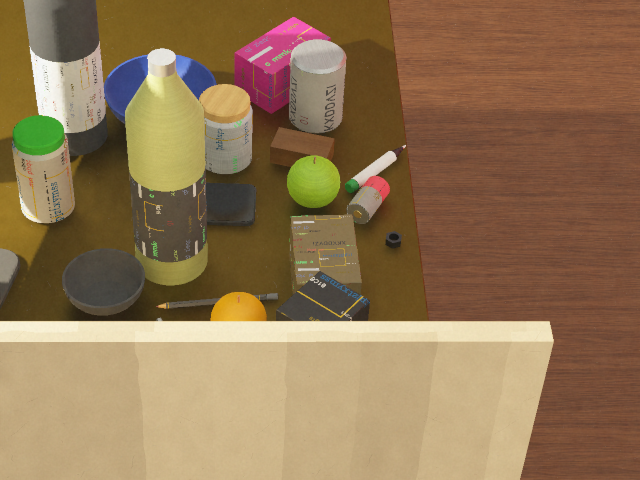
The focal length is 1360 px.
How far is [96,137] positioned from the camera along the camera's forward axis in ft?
5.94

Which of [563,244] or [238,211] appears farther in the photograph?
[563,244]

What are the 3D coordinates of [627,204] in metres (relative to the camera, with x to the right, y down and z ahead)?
(0.673, -0.078, 2.983)

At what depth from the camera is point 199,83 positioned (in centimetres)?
189.0

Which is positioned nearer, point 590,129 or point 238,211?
point 238,211

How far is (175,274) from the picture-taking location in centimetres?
164.1

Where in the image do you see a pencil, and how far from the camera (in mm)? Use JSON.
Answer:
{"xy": [211, 301], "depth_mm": 1627}

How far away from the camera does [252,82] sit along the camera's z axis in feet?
6.18

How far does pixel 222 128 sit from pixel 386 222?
0.24 m

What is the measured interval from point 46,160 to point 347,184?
39.0 centimetres

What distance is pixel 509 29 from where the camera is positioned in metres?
3.43

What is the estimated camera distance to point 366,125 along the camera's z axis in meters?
1.88

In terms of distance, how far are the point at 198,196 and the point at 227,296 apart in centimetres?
12.1

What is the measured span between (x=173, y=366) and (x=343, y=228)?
0.64 m

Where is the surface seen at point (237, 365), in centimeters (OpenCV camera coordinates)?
(-6.2, 9.4, 102.4)

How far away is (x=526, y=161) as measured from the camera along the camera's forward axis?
3.07 metres

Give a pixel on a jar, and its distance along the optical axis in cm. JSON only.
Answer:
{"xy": [227, 128], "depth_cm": 173.7}

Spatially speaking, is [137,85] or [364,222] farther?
[137,85]

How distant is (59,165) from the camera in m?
1.66
